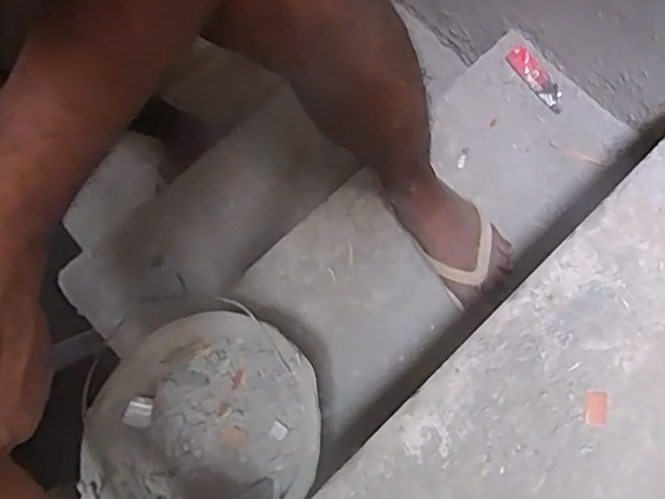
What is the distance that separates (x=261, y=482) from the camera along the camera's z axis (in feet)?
2.115

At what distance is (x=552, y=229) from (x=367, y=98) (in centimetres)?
43.7

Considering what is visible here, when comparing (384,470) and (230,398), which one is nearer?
(384,470)

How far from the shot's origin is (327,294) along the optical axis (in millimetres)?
829

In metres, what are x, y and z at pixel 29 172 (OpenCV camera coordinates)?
(-0.128, -0.035, 0.302)

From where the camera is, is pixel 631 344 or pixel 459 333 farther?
pixel 459 333

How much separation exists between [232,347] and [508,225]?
14.91 inches

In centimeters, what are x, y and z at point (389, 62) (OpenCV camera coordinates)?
(4.5, -13.9, 44.4)

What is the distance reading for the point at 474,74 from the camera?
83.3 cm

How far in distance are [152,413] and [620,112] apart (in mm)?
682

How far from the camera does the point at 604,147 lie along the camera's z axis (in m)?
0.786

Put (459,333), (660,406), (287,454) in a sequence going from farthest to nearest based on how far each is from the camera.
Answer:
(459,333), (287,454), (660,406)

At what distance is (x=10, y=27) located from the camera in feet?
2.297

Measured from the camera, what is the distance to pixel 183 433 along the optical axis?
681 millimetres

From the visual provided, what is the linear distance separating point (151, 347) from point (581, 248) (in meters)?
0.461

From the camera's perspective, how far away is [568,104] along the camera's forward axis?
31.60 inches

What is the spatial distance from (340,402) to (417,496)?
0.258 meters

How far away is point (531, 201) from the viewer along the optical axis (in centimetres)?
79.8

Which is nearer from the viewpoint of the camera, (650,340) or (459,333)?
(650,340)

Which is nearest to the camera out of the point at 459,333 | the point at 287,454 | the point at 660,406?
the point at 660,406

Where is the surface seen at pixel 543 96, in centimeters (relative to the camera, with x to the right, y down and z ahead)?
(30.3, -21.8, 81.2)

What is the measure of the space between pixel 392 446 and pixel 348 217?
36.3 centimetres

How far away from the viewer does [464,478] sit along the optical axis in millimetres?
532
